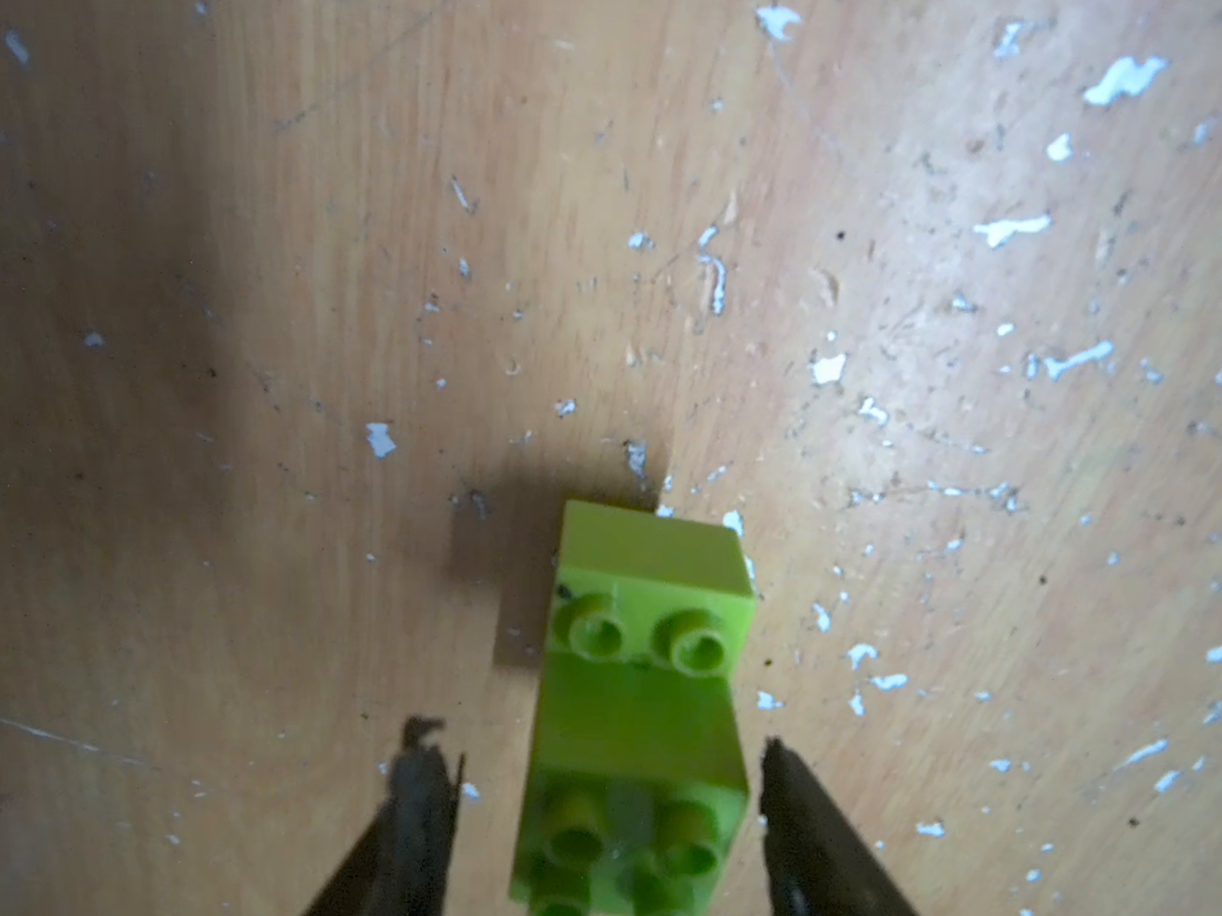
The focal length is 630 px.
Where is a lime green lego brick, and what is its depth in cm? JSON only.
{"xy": [651, 576], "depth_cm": 9.4}
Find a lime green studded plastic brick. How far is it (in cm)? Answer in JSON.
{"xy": [639, 774], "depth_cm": 8.5}
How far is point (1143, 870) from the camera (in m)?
0.183
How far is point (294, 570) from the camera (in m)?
0.140
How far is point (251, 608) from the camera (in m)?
0.145
